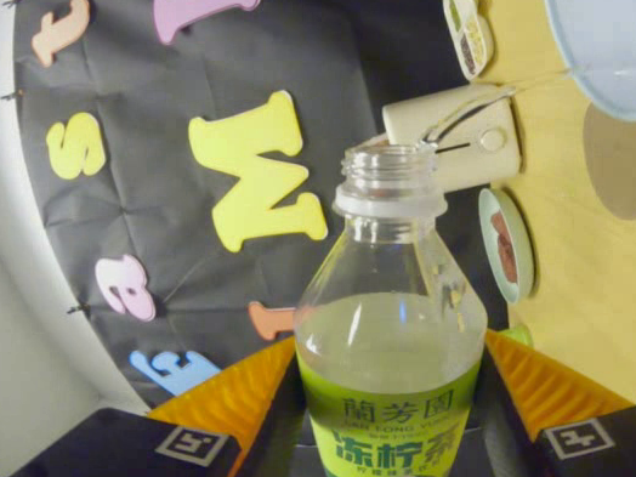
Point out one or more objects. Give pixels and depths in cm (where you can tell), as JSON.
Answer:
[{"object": "clear plastic bottle", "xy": [390, 339]}, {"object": "round brown coaster", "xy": [623, 163], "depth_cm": 22.3}, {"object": "beige box", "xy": [460, 137], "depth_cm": 40.5}]

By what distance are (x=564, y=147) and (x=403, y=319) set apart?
0.331 metres

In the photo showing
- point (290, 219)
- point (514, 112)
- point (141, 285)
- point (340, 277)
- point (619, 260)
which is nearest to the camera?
point (340, 277)

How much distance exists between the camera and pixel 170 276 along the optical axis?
100.9 centimetres

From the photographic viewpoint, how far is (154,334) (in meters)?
1.136

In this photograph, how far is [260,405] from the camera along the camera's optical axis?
99 millimetres

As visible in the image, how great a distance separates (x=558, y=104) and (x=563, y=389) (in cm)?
33.8

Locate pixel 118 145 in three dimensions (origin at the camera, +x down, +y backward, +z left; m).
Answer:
(-0.245, -0.891, 0.528)

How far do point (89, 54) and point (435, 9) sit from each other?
0.892 m

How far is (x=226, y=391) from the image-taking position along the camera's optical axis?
106 mm

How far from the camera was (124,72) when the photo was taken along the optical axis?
0.806 m

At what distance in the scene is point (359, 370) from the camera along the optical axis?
100mm

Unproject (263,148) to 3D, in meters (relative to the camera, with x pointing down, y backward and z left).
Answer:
(-0.209, -0.791, 0.116)

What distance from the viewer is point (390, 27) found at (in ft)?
2.024

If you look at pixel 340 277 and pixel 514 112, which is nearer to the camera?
pixel 340 277

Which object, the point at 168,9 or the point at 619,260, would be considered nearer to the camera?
the point at 619,260

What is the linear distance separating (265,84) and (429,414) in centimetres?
76.5

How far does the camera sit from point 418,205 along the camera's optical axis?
0.101m
